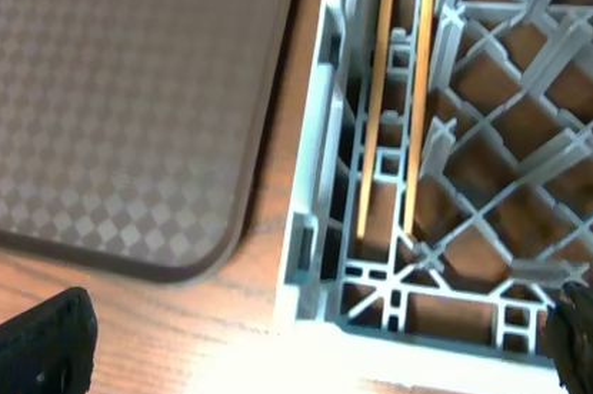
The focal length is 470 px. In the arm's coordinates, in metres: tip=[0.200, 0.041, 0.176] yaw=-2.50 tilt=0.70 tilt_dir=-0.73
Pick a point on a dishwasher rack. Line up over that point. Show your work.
Dishwasher rack: at (317, 210)
Going straight down, the gripper lands at: (367, 295)
Gap right in the image ≈ -0.016 m
Gap up in the image ≈ 0.038 m
Image right, in the arm's axes = (cos(yaw), sin(yaw)) = (cos(-2.50), sin(-2.50)) = (-0.801, -0.598)
Image up, in the arm's axes = (-sin(yaw), cos(yaw)) = (0.598, -0.801)
Move = gap right · image right + gap up · image up = -0.016 · (-0.801, -0.598) + 0.038 · (0.598, -0.801) = (0.036, -0.021) m
New position = tip + move = (0.200, 0.041) + (0.036, -0.021) = (0.236, 0.020) m
Length of the move = √(0.036² + (-0.021)²) = 0.042 m
Lined up to begin with (within 0.02 m)? 0.042 ≥ 0.02, so no
